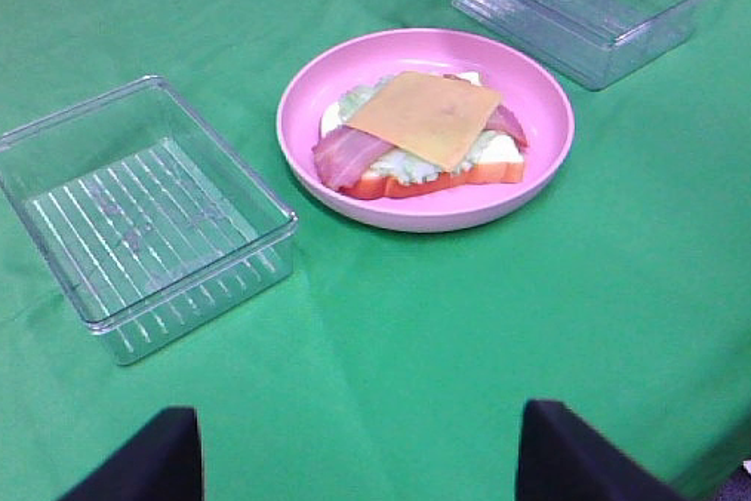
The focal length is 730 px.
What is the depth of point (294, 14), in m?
0.675
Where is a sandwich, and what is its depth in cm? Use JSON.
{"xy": [406, 135], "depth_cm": 50.4}
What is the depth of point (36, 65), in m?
0.631
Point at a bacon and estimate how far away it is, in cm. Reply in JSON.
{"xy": [347, 150], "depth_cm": 50.5}
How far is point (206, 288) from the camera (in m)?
0.428
